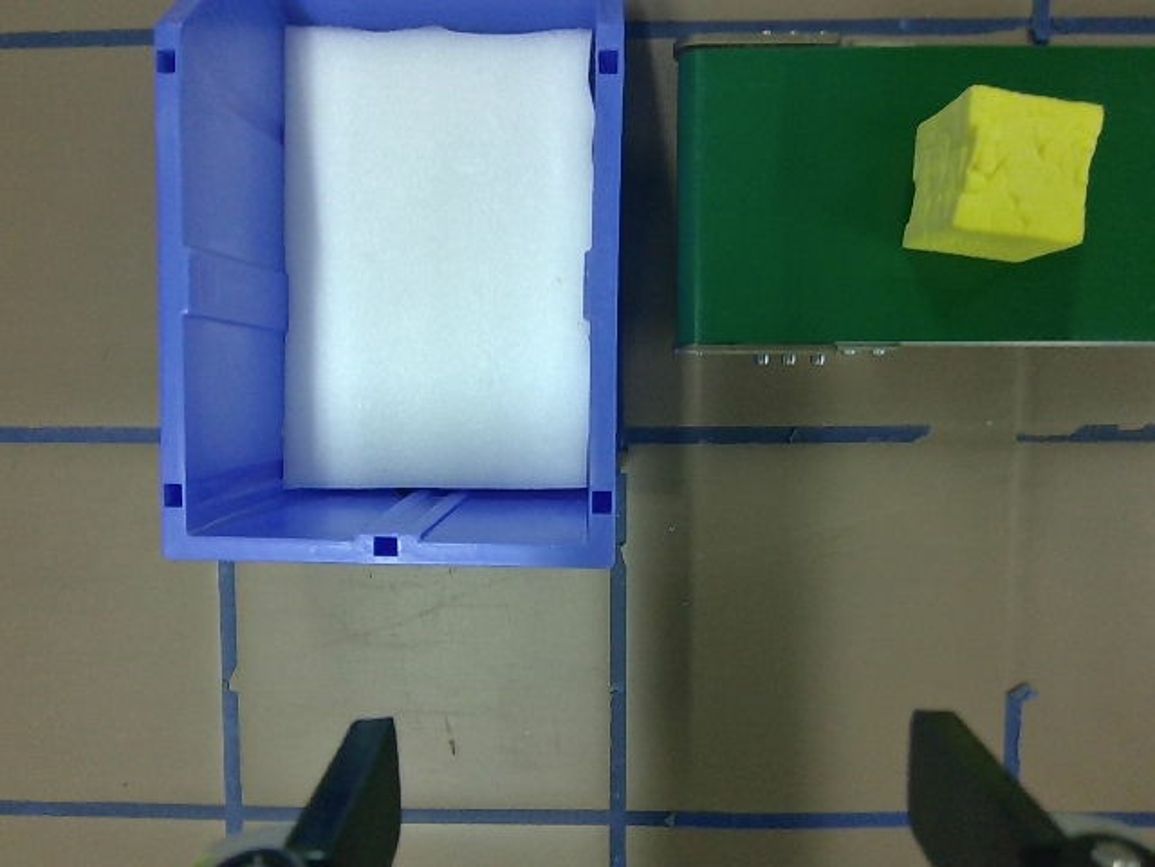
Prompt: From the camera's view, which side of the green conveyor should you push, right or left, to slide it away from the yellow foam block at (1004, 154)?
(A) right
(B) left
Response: A

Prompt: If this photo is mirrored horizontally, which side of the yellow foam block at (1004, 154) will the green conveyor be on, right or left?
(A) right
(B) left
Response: A

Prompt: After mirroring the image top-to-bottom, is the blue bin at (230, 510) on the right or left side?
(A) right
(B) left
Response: B

